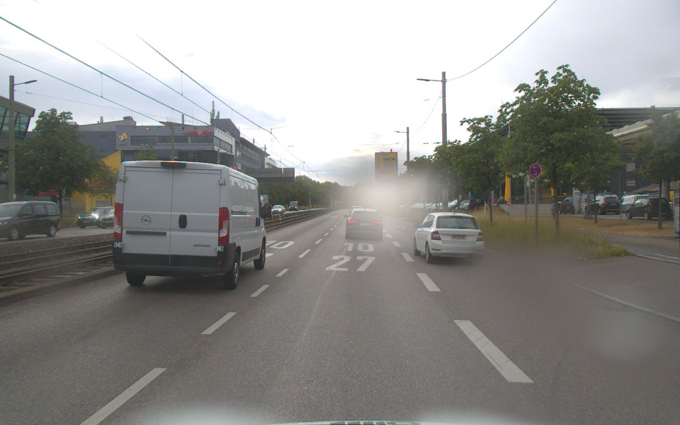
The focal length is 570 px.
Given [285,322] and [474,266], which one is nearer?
[285,322]

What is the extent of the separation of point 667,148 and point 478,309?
20635 millimetres

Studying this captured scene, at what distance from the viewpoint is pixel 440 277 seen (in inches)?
535

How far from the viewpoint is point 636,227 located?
1122 inches

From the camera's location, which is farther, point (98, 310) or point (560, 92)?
point (560, 92)

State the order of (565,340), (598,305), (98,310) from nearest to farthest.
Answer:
1. (565,340)
2. (98,310)
3. (598,305)

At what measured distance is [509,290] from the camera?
1152cm

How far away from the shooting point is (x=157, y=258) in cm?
927

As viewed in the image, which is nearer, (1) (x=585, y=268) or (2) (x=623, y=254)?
(1) (x=585, y=268)

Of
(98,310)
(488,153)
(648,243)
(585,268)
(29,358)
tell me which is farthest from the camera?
(488,153)

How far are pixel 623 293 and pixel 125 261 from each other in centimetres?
916

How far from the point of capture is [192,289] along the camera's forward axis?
10.7m

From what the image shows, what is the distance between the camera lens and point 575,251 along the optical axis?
17.0m

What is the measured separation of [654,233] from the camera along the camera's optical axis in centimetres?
2451

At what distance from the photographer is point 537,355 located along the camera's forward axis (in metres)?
6.38

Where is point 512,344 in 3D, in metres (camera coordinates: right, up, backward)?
(2.01, -1.55, -6.90)

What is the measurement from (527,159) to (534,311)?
10.0 m

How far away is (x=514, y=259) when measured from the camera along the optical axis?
1774cm

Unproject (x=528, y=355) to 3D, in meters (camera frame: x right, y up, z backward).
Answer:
(2.04, -1.55, -6.36)

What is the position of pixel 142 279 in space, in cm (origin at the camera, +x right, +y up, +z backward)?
(-355, -118, -1000)

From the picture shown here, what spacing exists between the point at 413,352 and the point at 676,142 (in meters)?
24.0

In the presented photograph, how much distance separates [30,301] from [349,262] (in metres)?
9.22

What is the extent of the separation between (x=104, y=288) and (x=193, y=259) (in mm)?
2236
